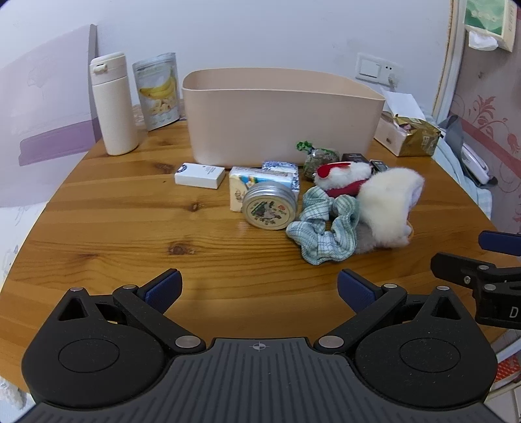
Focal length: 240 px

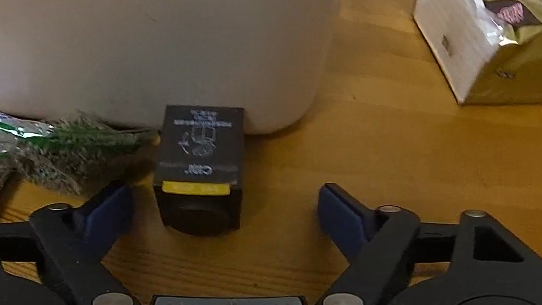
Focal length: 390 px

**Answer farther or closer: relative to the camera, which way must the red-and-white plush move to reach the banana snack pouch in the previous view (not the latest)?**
farther

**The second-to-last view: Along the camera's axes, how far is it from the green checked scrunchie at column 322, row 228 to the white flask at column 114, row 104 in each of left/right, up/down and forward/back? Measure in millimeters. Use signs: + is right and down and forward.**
(-294, -190, 85)

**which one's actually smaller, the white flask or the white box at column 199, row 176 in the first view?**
white box

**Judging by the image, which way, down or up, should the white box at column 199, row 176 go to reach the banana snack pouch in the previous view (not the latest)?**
up

